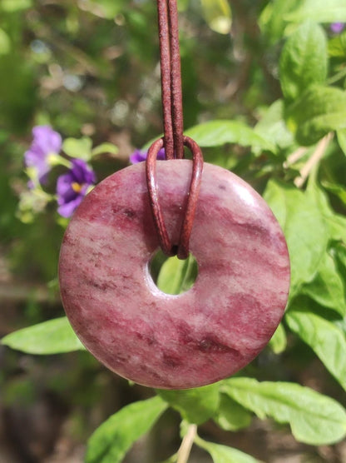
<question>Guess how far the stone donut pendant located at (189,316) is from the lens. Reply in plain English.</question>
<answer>It's 15.8 cm away.</answer>
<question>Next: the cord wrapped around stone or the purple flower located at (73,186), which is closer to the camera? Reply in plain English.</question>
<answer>The cord wrapped around stone sits closer.</answer>
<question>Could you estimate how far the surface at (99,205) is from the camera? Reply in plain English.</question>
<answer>About 15.9 cm from the camera.</answer>
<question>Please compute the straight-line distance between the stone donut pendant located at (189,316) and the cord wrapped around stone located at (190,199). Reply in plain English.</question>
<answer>2.1 cm</answer>
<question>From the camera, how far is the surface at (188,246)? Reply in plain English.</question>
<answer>That's 15.6 cm.</answer>
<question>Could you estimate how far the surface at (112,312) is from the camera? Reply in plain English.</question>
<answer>About 15.9 cm from the camera.</answer>
